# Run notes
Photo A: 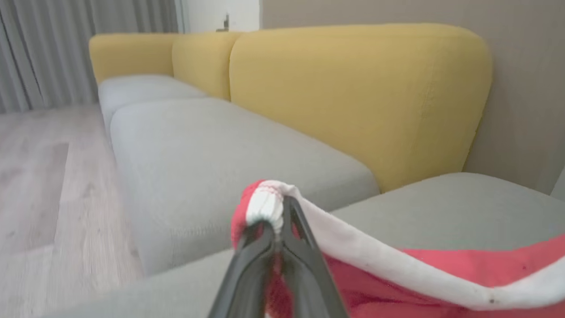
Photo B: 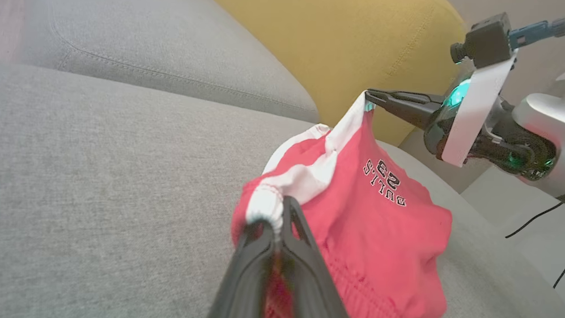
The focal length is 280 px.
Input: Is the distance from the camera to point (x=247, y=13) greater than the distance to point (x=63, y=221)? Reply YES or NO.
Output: YES.
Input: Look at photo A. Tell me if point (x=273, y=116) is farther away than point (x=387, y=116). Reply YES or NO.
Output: YES.
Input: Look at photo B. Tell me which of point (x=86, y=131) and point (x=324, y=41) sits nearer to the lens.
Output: point (x=86, y=131)
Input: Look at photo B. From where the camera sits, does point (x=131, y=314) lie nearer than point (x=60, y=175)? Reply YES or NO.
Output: YES.
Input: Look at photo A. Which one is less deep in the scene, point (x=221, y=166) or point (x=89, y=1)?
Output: point (x=221, y=166)
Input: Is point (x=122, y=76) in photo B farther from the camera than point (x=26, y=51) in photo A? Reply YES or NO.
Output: NO.
